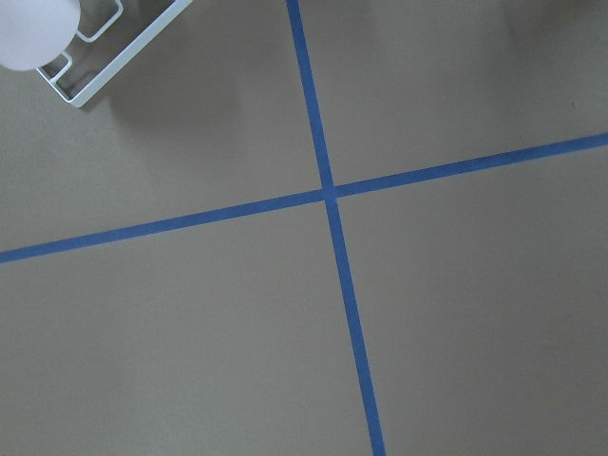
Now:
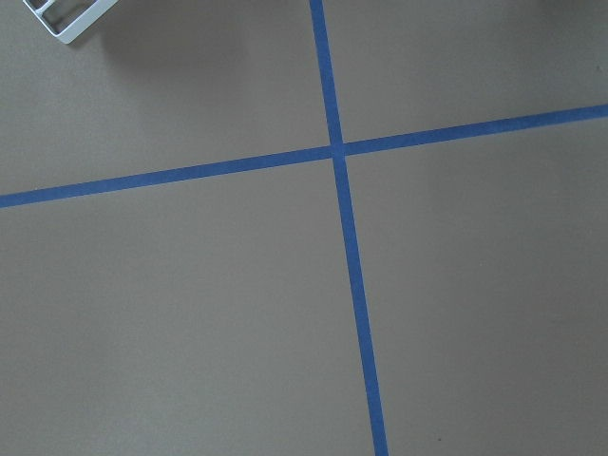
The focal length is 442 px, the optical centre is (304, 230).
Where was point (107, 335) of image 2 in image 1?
[122, 375]
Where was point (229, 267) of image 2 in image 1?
[233, 306]
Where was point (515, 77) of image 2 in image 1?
[493, 117]
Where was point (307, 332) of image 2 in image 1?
[308, 366]
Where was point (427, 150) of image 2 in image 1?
[413, 189]
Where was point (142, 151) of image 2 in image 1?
[149, 202]
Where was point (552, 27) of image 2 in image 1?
[525, 68]
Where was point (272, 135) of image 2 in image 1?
[267, 181]
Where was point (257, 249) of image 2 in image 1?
[258, 288]
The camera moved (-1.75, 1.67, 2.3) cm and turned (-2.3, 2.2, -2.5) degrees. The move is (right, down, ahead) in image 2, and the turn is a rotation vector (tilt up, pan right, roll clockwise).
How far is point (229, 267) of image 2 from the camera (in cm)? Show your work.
Same point in image 1: (233, 306)
Lens distortion: small
With the camera's turn undone = (233, 306) rotated by (2.3, -2.2, 2.5) degrees = (213, 285)
Parallax in y = 285 - 267 = 18 px
Pixels from centre = 285 - 230 = 55 px
Depth = (focal length * move down - pixels from centre * move ahead) / parallax = (442 * 1.67 - 55 * 2.3) / 18 = (738.14 - 126.5) / 18 = 611.64 / 18 = 34.0 cm
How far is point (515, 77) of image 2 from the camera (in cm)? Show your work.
Same point in image 1: (493, 117)
Lens distortion: small
With the camera's turn undone = (493, 117) rotated by (2.3, -2.2, 2.5) degrees = (480, 108)
Parallax in x = 480 - 515 = -35 px
Pixels from centre = 480 - 304 = 176 px
Depth = (focal length * move right - pixels from centre * move ahead) / parallax = (442 * (-1.75) - 176 * 2.3) / (-35) = (-773.5 - 404.8) / (-35) = -1178.3 / (-35) = 33.7 cm
